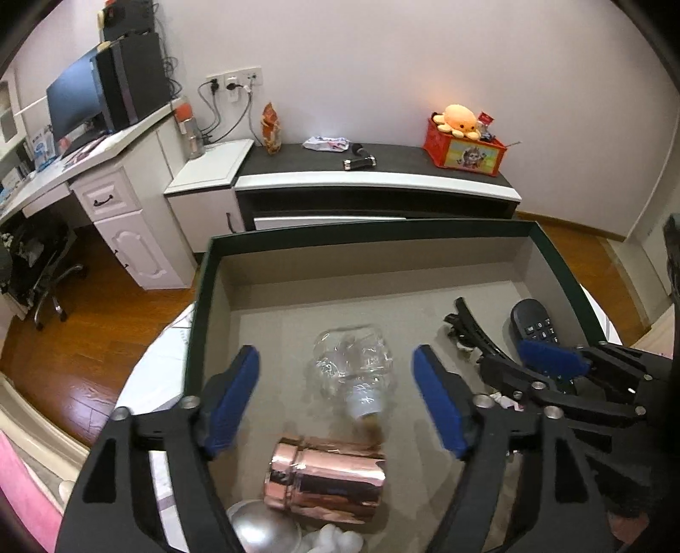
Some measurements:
low cabinet visible = YES
the surface at (496, 321) depth estimate (inches) = 7
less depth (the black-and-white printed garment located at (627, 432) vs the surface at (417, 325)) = not in view
pixel of the dark green box = (203, 272)
sensor-to-surface at (218, 168) distance (inches) = 34
